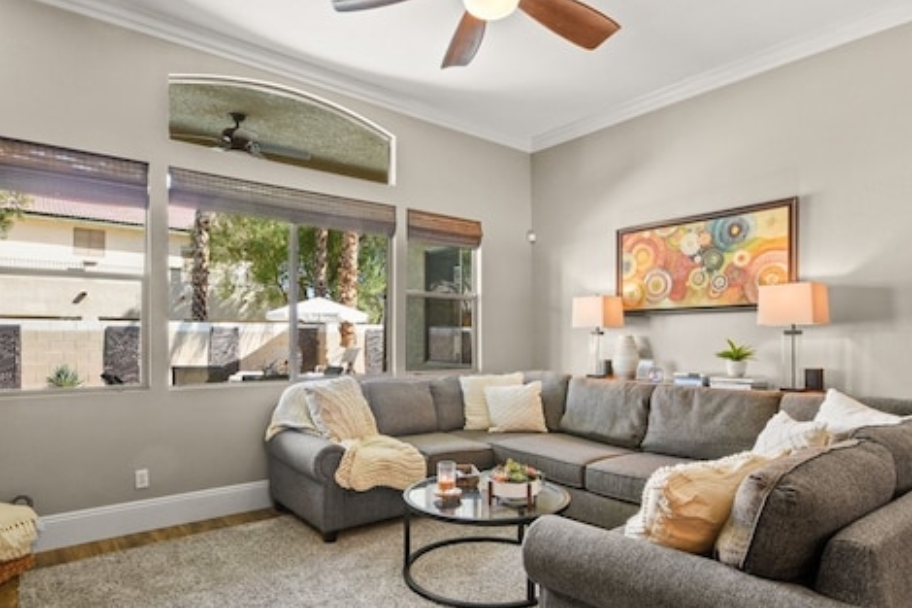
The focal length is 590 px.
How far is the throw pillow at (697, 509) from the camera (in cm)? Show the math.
Edges: (625, 534), (771, 458)
Physical size ≈ 45.7 cm
Size in the image = √((771 − 625)² + (534 − 458)²) = 165 px
Depth = focal length × physical size ÷ size in the image = 590 × 45.7 ÷ 165 = 163.4 cm
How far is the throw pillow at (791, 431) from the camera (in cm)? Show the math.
Edges: (751, 451), (825, 427)
Physical size ≈ 38.6 cm
Size in the image = √((825 − 751)² + (451 − 427)²) = 78 px
Depth = focal length × physical size ÷ size in the image = 590 × 38.6 ÷ 78 = 292.0 cm
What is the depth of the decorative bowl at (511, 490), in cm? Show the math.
Edges: (488, 486), (541, 486)
Physical size ≈ 24.2 cm
Size in the image = 541 − 488 = 53 px
Depth = focal length × physical size ÷ size in the image = 590 × 24.2 ÷ 53 = 269.4 cm
